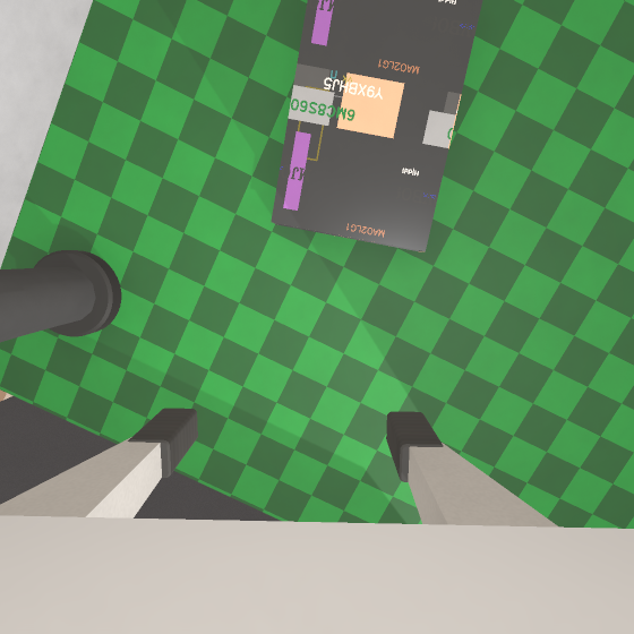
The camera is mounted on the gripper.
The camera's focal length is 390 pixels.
depth to the book at (374, 117) ... 36.0 centimeters
depth of the point at (19, 111) ... 60.4 centimeters
point-to-point distance the book at (374, 117)–the point at (194, 266) ... 23.0 centimeters
range to the point at (418, 62) ... 35.1 centimeters
